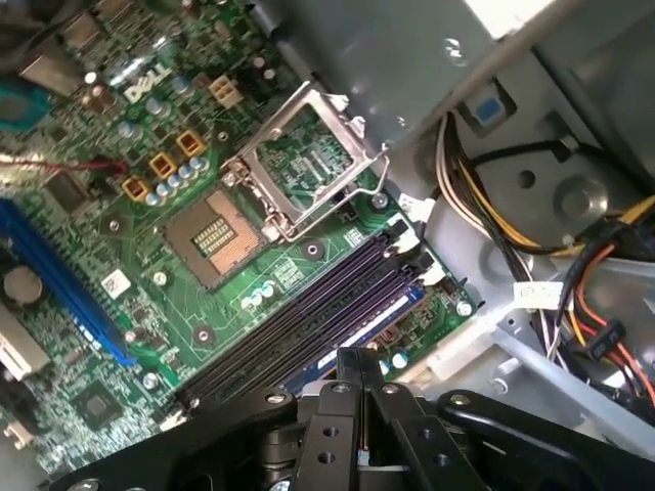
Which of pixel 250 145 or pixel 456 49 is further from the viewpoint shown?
pixel 250 145

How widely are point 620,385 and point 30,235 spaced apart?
0.319 m

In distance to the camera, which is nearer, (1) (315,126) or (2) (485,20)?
(2) (485,20)

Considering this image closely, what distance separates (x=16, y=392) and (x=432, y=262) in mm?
229

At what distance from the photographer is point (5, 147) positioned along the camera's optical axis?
21.0cm

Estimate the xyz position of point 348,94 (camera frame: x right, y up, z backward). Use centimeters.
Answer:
(0.9, 6.9, -17.8)

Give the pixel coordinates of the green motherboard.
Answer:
(155, 235)

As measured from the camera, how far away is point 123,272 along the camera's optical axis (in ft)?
0.703

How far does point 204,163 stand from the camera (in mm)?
208

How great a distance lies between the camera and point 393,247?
199 millimetres

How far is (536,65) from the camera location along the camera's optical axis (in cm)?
21.3

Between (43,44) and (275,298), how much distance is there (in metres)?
0.157

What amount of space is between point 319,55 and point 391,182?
73 mm

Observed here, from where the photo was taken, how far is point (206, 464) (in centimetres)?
8.9

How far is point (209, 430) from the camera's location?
3.68 inches

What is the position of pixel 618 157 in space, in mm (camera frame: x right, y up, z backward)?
(152, 49, -209)

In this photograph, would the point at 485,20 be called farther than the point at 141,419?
No

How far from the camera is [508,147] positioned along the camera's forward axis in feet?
0.707
